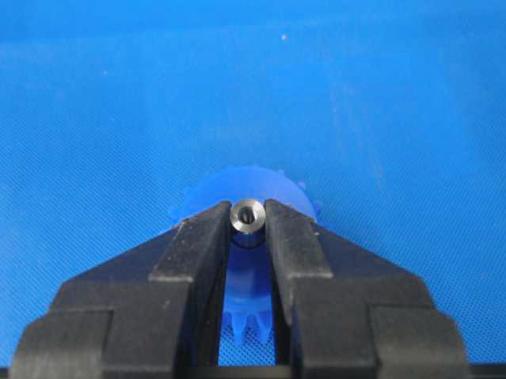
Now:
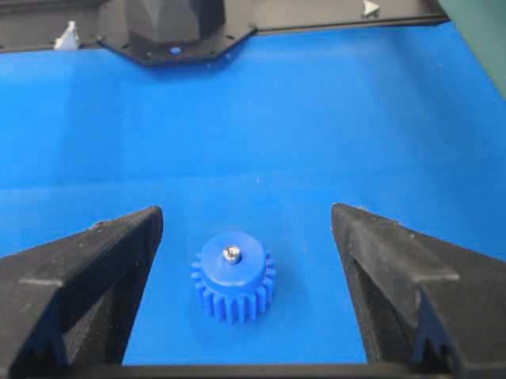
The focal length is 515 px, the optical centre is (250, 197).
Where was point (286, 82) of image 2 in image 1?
out of view
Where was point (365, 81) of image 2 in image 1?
out of view
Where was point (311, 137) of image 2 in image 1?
out of view
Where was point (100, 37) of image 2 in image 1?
out of view
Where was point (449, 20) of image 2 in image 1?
out of view
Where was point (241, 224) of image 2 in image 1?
[253, 128]
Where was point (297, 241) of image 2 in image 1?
[361, 163]
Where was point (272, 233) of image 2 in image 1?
[313, 146]
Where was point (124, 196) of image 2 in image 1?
[26, 73]
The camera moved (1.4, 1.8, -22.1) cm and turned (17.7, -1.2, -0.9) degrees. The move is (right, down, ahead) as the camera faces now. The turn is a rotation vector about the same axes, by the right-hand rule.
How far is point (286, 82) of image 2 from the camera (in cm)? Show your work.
Match in image 1: out of view, so can't triangulate
Estimated depth ≈ 59.9 cm
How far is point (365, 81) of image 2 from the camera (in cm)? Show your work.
Match in image 1: out of view, so can't triangulate
Estimated depth ≈ 59.8 cm
